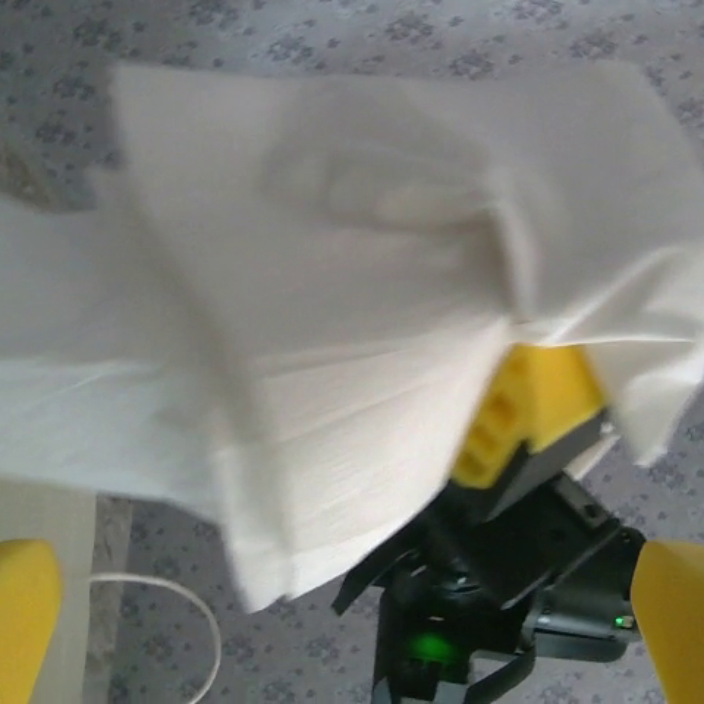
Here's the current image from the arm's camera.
how much left or right till im lined up with the napkins at x=415, y=279
[centimetres]
Answer:
Roughly 2 centimeters right.
The napkins at x=415, y=279: does the gripper go up or down in its camera picture to point straight at it?
Answer:
Direction: up.
Along the approach axis only, how far from the fingertips to the napkins at x=415, y=279 (centimetres)?
Answer:
Roughly 8 centimeters ahead of the tips.
